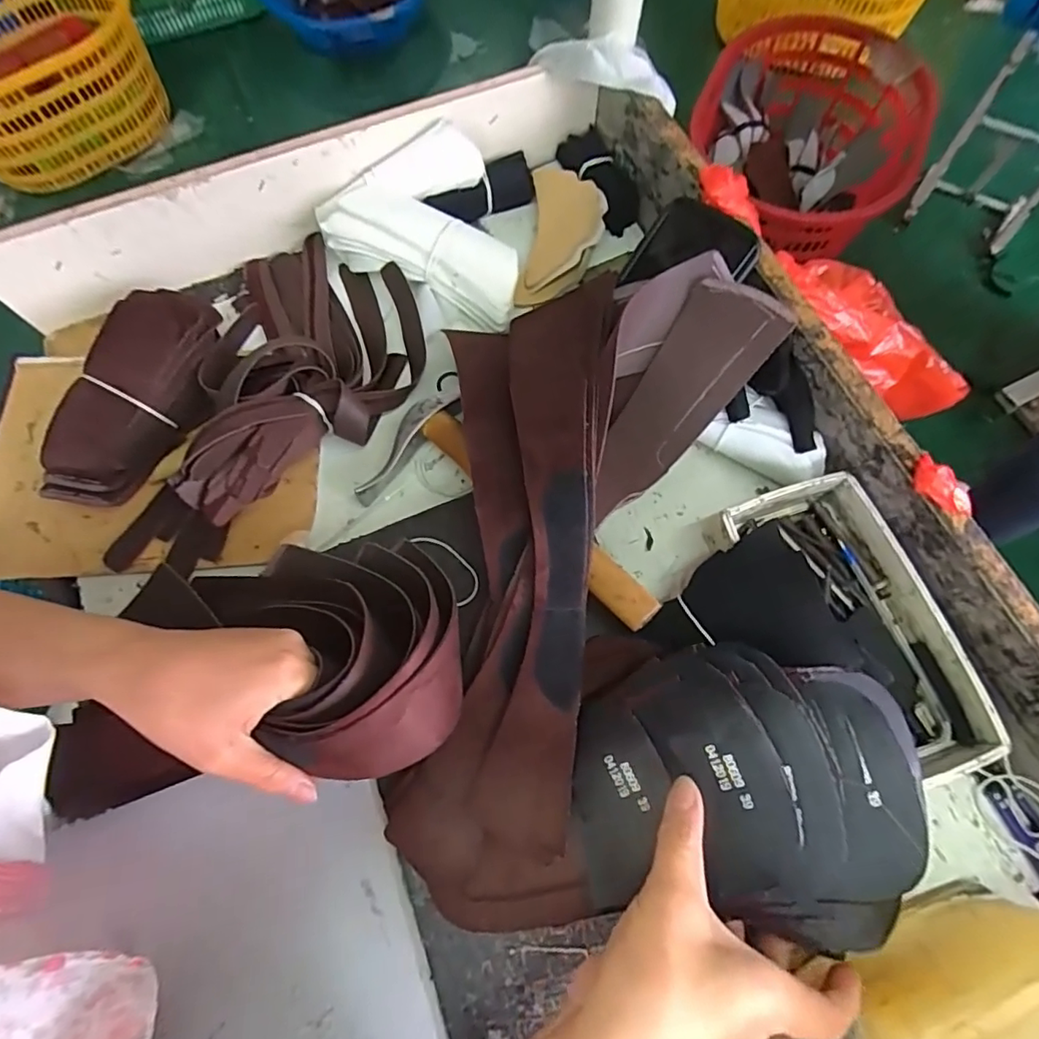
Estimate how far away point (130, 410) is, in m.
0.414
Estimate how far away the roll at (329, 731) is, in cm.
32.4
